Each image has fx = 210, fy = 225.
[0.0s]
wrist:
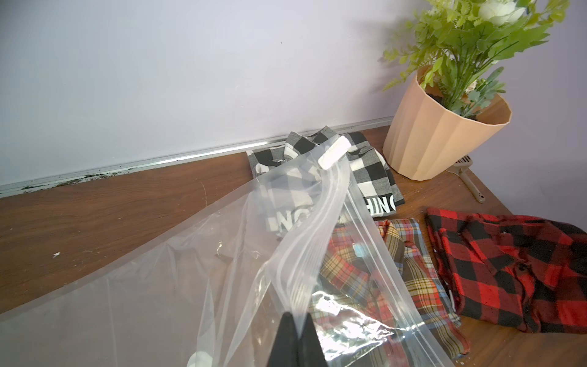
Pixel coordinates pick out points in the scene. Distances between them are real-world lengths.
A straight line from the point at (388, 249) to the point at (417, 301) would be 88 millimetres long.
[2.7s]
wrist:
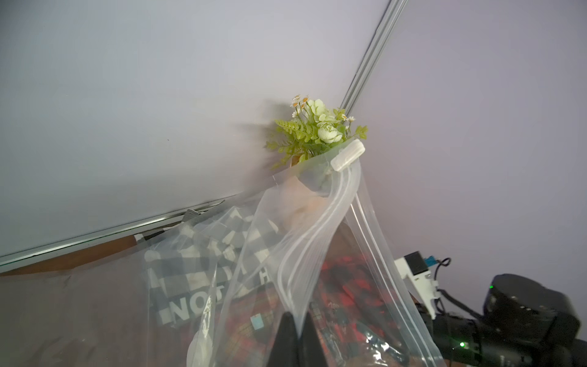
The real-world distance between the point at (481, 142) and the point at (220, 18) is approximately 583 millimetres.
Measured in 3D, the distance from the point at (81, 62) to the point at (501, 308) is 604 millimetres.
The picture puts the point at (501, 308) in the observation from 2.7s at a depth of 246 millimetres.
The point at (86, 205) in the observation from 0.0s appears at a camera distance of 375 millimetres.
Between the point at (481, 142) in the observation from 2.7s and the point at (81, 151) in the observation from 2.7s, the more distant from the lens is the point at (481, 142) in the observation from 2.7s.
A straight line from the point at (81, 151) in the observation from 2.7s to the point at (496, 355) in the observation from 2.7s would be 646 millimetres long.
